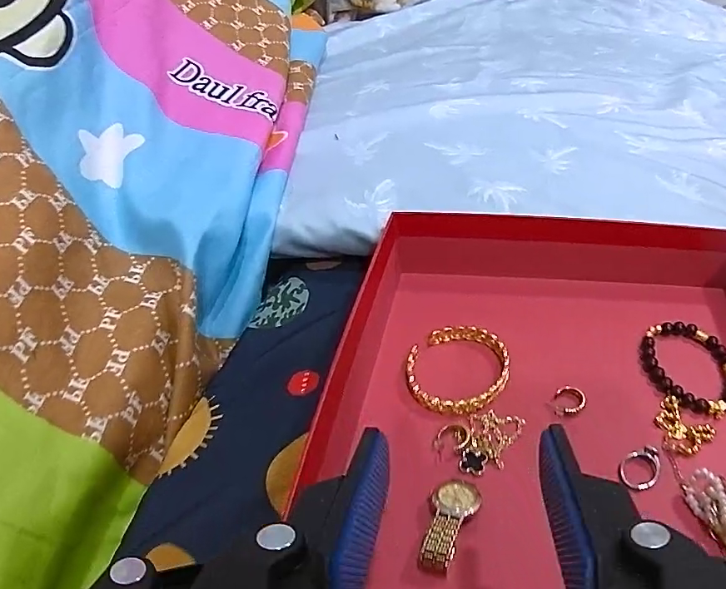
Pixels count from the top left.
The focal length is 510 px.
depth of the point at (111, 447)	24.2 cm
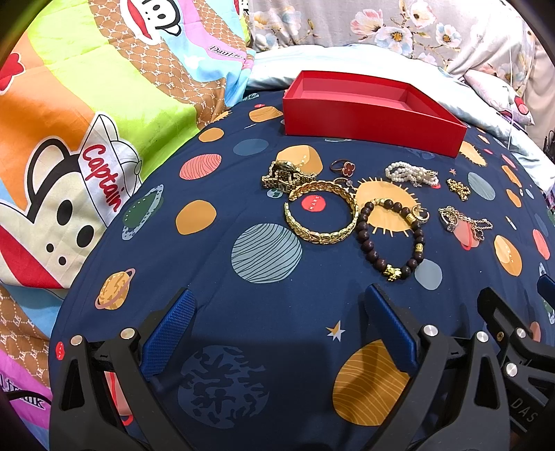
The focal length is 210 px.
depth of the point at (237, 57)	43.2 cm
